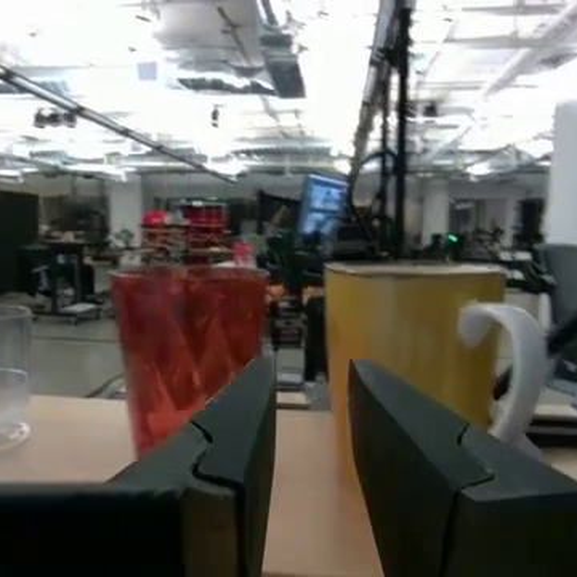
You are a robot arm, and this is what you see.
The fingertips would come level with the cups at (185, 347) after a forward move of 14.4 cm.
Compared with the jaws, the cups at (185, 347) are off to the left.
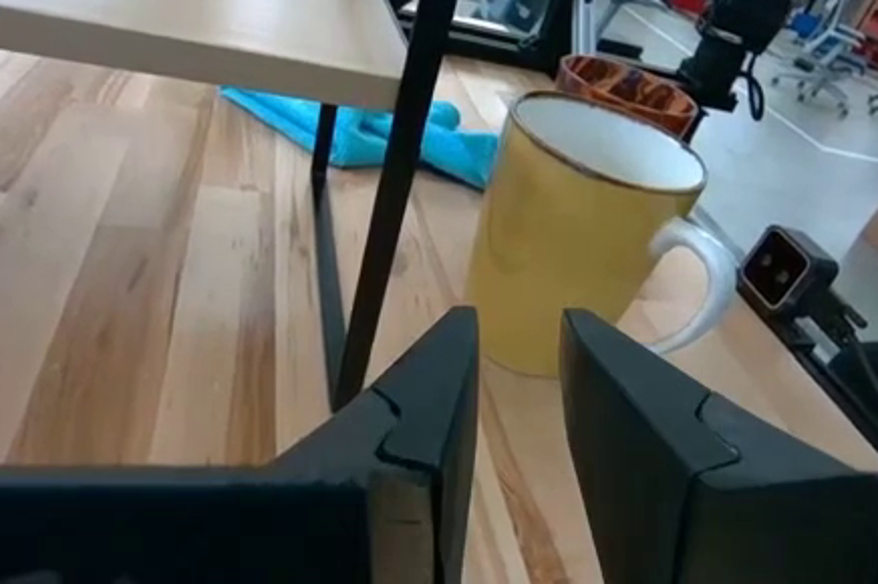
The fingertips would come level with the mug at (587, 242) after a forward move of 16.2 cm.
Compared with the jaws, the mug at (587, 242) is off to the right.
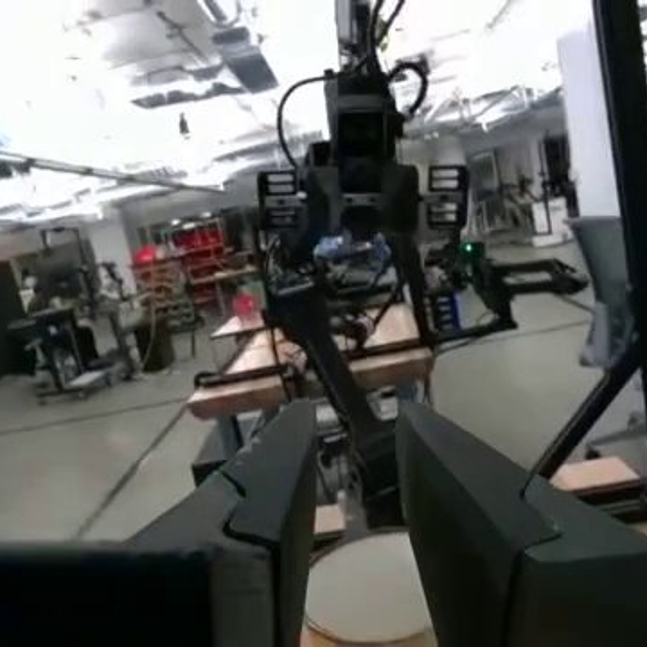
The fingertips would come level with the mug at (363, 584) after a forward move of 14.2 cm.
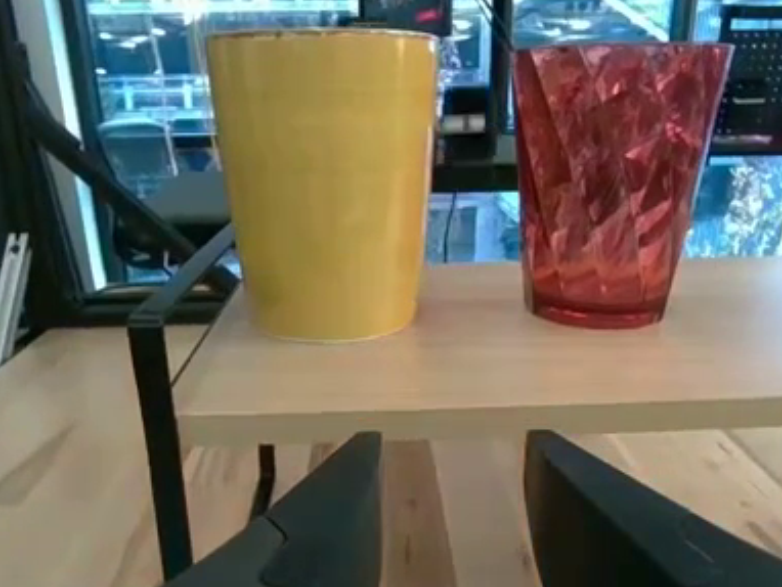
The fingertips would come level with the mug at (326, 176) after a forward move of 15.7 cm.
